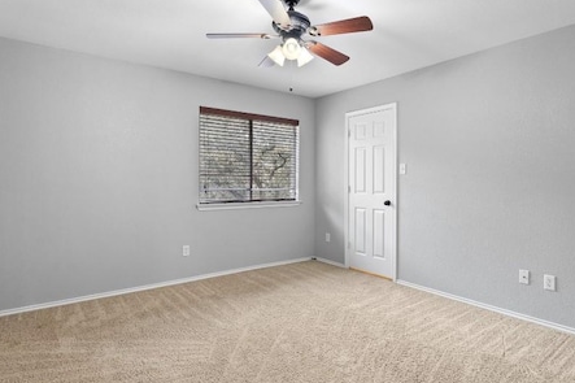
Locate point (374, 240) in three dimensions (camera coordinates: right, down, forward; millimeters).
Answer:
(1094, 614, 4498)

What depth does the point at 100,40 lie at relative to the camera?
10.8 feet

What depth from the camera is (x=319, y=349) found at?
2538 mm

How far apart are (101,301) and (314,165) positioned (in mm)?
3169

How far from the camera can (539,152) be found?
298 centimetres

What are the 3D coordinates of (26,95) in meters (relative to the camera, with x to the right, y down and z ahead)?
(-2.33, -0.86, 3.35)

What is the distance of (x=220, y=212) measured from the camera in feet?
14.8

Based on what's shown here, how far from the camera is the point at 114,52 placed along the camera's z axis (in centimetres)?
358

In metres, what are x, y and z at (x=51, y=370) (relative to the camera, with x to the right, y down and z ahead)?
(-1.46, 1.11, 2.31)

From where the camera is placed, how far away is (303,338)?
273 centimetres

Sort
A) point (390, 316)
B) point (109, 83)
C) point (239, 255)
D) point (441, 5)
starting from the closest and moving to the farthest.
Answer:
1. point (441, 5)
2. point (390, 316)
3. point (109, 83)
4. point (239, 255)

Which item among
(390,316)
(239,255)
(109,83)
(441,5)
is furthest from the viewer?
(239,255)

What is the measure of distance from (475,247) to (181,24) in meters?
3.29

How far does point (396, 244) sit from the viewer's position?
4.19 meters

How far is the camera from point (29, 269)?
338cm

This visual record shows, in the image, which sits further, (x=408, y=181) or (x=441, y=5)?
(x=408, y=181)

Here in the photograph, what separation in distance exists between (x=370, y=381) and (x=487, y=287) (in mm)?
1854

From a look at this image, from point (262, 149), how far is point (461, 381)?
3.52m

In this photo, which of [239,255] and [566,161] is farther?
[239,255]

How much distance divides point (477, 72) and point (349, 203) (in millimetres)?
2169

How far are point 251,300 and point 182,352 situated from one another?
111 centimetres

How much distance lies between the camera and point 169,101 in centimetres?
411

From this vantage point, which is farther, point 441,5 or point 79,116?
point 79,116
